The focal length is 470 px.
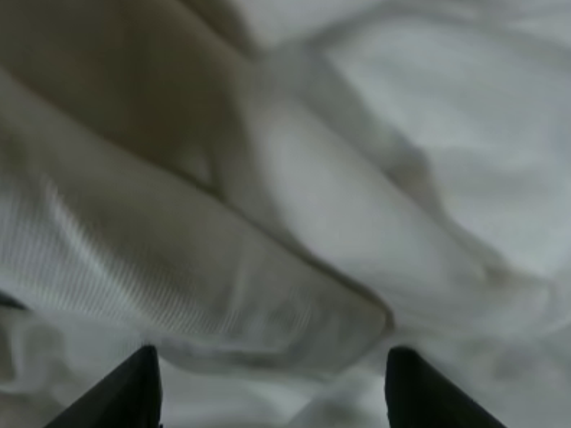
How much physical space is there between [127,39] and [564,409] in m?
0.113

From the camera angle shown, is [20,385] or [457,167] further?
[20,385]

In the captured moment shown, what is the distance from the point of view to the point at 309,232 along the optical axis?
84mm

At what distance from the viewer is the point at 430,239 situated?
0.284 ft

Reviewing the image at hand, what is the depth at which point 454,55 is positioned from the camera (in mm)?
80

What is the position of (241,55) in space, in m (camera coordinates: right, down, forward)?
(-0.007, -0.027, 0.079)

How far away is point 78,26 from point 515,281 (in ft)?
0.295

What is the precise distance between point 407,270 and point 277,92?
4.0 centimetres

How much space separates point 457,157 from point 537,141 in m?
0.014

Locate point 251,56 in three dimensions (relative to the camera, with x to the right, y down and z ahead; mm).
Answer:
(-6, -27, 80)

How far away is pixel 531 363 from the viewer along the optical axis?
9.8 centimetres

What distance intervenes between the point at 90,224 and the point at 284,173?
3.2 cm

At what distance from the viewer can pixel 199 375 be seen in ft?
0.405

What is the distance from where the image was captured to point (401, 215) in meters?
0.086

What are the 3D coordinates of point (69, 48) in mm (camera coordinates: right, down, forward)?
(-35, -27, 74)

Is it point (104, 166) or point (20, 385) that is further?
point (20, 385)

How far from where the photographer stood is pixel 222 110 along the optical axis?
79 mm

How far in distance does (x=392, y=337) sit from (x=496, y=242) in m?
0.029

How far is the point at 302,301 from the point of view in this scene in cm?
8.5

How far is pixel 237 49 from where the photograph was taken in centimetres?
7.9
